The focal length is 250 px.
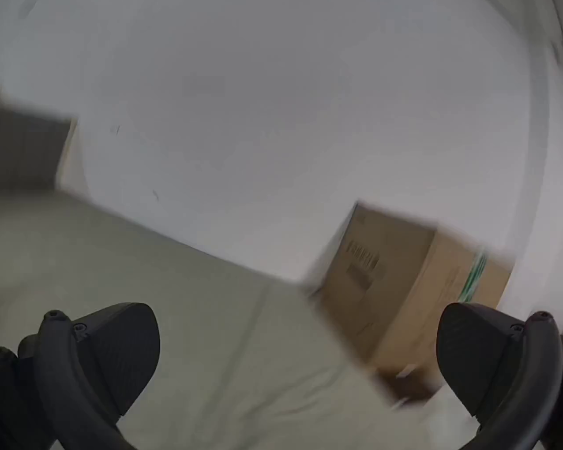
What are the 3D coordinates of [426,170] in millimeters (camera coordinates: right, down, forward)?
(801, -283, 1209)

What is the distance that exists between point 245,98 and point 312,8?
632mm

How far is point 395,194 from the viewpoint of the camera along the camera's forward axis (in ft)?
3.972

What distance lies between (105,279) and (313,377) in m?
0.616

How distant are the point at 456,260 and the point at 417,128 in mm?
830

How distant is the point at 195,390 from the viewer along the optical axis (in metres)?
0.409

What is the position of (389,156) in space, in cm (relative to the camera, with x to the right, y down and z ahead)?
(55.1, -33.9, 116.4)

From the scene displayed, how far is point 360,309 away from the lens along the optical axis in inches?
33.54

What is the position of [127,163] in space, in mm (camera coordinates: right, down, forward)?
(-728, -263, 1017)

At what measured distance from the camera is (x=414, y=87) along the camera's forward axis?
3.617ft

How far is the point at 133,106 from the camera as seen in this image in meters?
0.964

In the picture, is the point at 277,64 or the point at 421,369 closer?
the point at 421,369

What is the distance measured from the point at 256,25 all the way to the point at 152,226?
109.6 centimetres

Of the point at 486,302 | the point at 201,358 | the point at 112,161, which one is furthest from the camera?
the point at 112,161

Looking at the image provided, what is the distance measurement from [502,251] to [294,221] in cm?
171.7

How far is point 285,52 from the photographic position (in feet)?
3.276

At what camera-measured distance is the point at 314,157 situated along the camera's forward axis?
1122mm

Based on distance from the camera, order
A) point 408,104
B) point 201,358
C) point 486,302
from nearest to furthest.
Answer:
point 201,358 < point 486,302 < point 408,104

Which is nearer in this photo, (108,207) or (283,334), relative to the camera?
(283,334)

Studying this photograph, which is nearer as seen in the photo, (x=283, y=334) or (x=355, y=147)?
(x=283, y=334)

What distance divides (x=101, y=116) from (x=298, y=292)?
4.257 feet

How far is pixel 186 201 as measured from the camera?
3.577 ft

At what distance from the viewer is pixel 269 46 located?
38.73 inches
